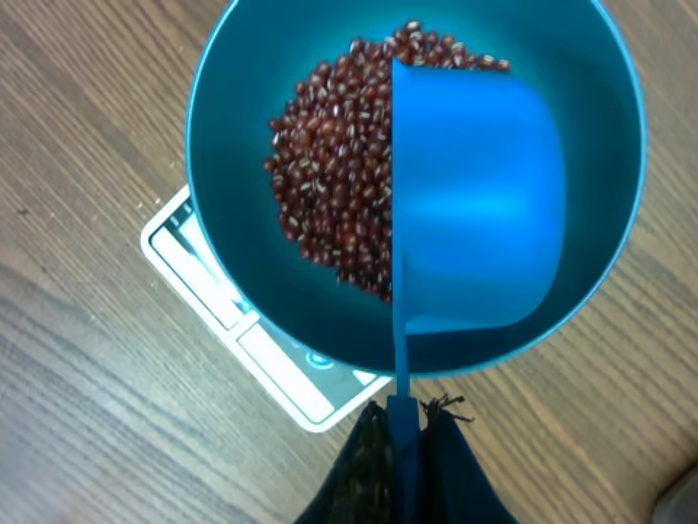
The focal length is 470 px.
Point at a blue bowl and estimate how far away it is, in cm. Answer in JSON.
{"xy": [556, 37], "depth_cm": 18.8}
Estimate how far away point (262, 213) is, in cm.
20.6
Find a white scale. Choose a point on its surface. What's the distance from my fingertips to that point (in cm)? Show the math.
Where the fingertips would meet: at (419, 433), depth ≈ 9.5 cm
White scale: at (319, 390), depth ≈ 26.5 cm
Forward = object depth - fingertip depth = 26.5 - 9.5 = 17.0 cm
Right of the fingertips ≈ -5.7 cm
Down from the fingertips ≈ 3.9 cm
Total distance = √(forward² + right² + down²) = √(17.0² + (-5.7)² + 3.9²) = 18.3 cm
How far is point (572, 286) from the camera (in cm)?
18.3
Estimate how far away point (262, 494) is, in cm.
28.7
